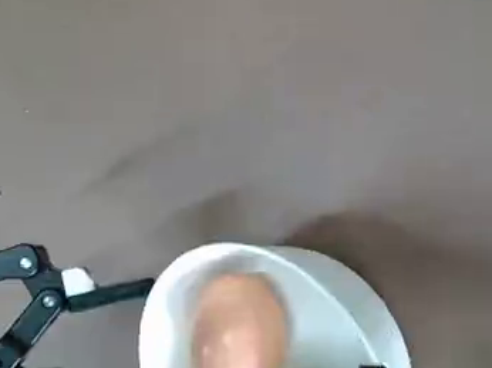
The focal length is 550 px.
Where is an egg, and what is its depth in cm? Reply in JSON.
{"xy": [239, 338], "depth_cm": 20.9}
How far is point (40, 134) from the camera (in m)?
0.357
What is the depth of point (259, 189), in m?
0.251
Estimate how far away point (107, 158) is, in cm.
31.7
